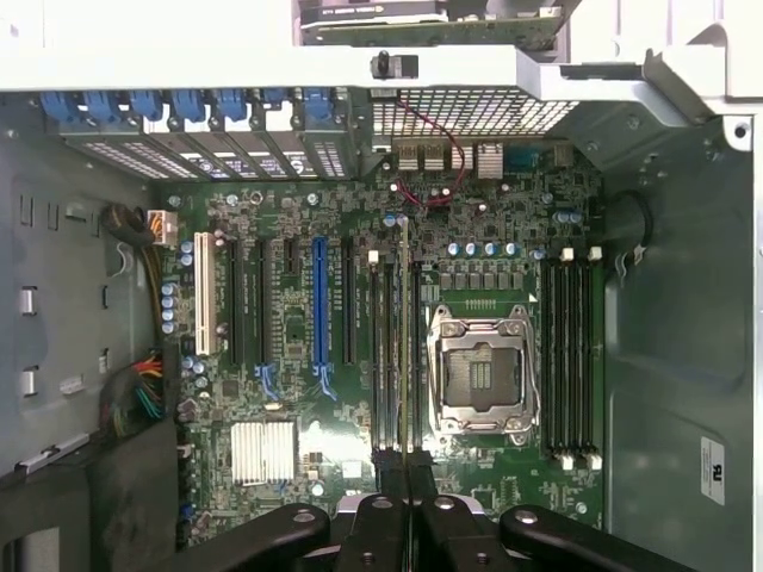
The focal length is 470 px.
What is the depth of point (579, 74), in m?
0.21
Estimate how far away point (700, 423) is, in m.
0.24
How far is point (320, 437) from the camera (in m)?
0.34
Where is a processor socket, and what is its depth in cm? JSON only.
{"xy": [483, 392], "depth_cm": 33.8}
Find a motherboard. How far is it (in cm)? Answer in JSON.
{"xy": [351, 321], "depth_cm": 33.9}
